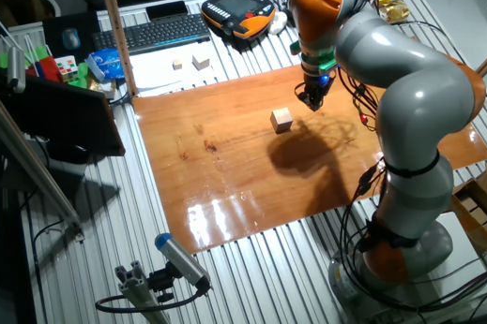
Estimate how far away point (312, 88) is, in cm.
124.7
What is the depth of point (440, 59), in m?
0.826
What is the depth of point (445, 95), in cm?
75.3
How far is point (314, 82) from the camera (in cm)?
121.2
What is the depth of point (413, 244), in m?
0.918
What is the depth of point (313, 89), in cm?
125.2
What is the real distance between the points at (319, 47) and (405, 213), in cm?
46.9
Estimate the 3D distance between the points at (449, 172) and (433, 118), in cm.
16.5
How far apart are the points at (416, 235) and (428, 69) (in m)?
0.350
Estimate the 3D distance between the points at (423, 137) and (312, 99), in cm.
56.6
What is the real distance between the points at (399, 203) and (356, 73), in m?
0.291
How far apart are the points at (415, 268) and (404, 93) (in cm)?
41.4
